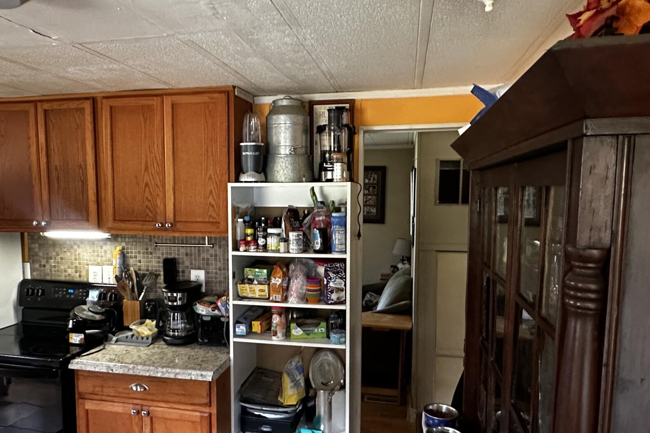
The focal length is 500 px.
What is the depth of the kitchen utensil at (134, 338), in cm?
295.2
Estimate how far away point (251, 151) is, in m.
2.58
